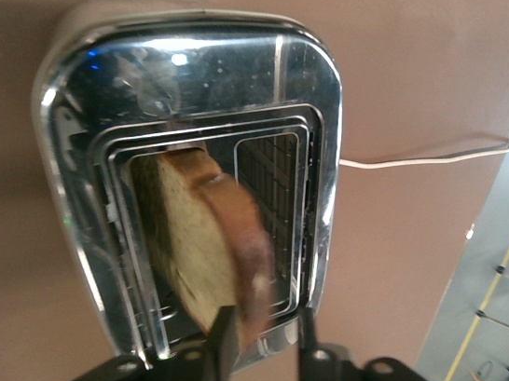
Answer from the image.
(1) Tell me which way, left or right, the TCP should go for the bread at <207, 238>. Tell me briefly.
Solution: Measured against the claw, the bread at <207, 238> lies left.
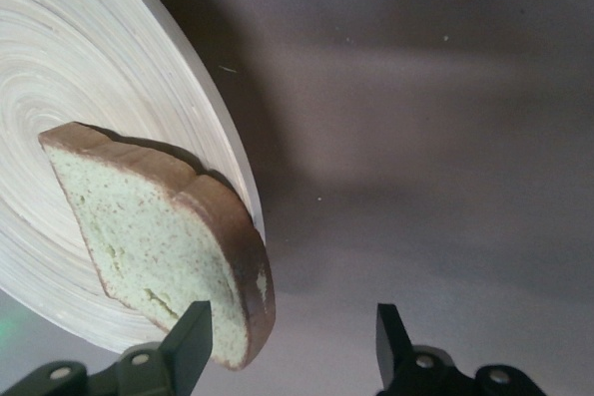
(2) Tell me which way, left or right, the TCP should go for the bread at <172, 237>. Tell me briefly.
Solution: Measured against the claw, the bread at <172, 237> lies left.
